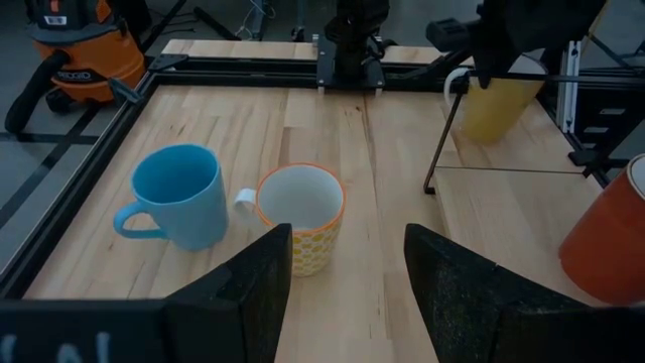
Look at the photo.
A tool is carried from the red-brown mug at x=605, y=242 straight over to the patterned yellow mug at x=300, y=218. Does it head left or right in the picture?
Left.
One person says the patterned yellow mug at x=300, y=218 is left of the red-brown mug at x=605, y=242 in the camera view; another says right. Which word did the mistaken person use: right or left?
Right.
